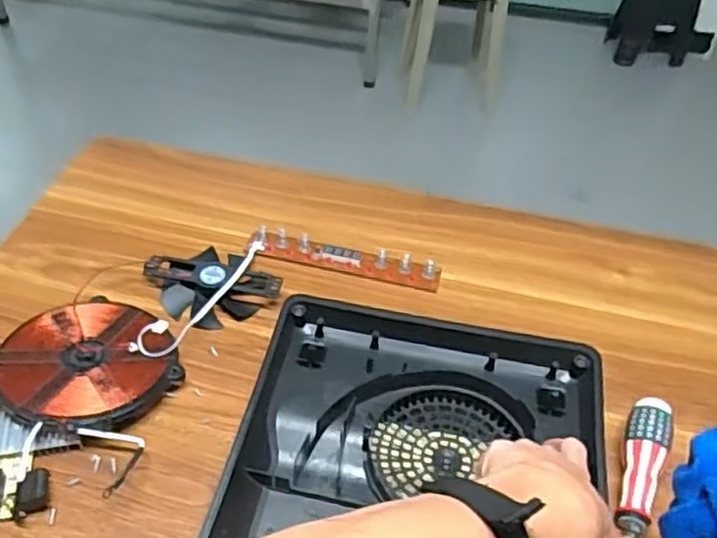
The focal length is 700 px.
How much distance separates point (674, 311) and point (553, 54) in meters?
2.141

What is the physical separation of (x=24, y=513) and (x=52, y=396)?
99mm

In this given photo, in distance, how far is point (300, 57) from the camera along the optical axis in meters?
2.624

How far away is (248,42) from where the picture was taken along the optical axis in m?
2.738

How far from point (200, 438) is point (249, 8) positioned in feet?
7.872

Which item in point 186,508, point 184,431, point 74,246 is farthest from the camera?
point 74,246

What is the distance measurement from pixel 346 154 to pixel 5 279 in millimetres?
1980

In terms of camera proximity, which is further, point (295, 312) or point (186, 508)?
point (295, 312)

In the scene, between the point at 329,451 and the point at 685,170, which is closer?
the point at 329,451

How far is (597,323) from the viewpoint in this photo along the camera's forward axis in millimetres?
708

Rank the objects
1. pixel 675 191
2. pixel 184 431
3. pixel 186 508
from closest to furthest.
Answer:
1. pixel 186 508
2. pixel 184 431
3. pixel 675 191

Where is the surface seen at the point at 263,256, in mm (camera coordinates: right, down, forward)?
(-102, -13, 742)

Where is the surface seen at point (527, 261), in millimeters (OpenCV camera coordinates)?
(180, -7, 773)

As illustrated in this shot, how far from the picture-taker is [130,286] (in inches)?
27.39

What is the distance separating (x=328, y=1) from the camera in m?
2.523

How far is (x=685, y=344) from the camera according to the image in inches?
27.69

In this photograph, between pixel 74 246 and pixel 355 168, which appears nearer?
pixel 74 246

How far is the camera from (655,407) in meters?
0.599

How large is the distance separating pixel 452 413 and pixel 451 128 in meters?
2.066

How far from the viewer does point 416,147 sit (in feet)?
8.441

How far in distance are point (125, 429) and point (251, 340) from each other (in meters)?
0.147

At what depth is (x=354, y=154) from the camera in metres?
2.599

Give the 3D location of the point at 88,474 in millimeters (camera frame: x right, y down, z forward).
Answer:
(-222, 170, 552)
